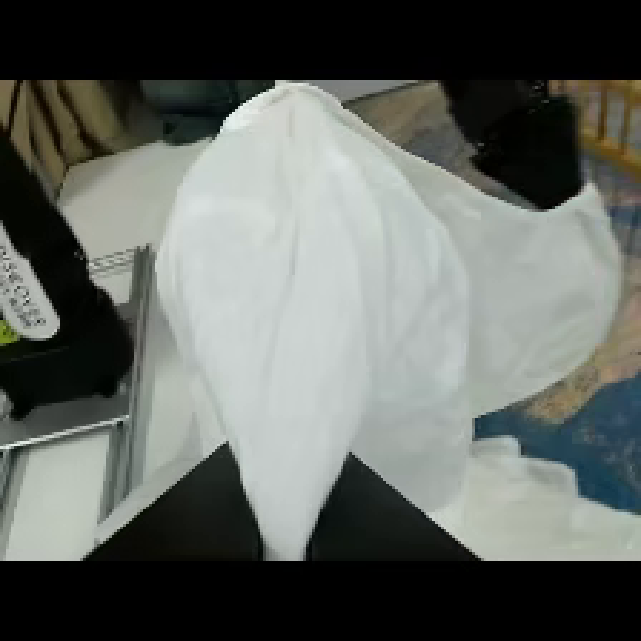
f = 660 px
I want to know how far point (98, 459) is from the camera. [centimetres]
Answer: Point (98, 459) lies at roughly 67.5 centimetres from the camera.
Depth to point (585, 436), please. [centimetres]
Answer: The depth of point (585, 436) is 54.5 centimetres.
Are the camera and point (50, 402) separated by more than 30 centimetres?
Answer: yep
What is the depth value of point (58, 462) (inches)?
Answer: Relative to the camera, point (58, 462) sits at a depth of 27.0 inches.
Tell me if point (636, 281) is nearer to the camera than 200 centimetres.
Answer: yep
